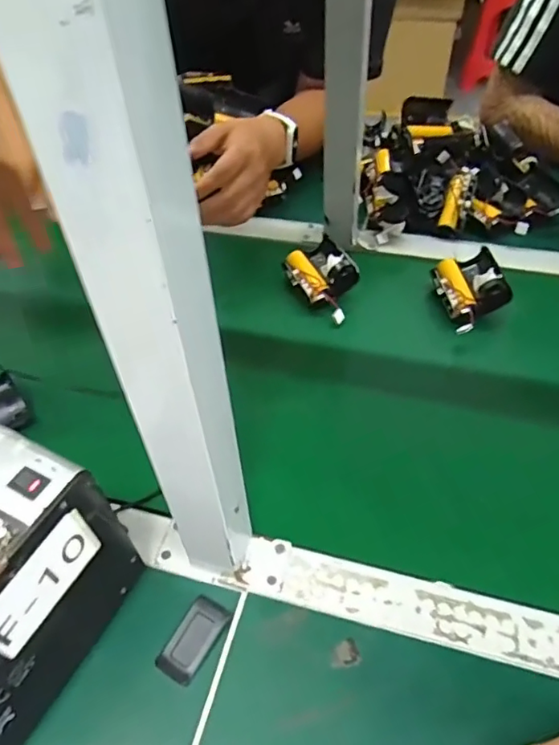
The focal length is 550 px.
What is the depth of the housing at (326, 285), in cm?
61.8
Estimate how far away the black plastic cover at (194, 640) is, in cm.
38.2
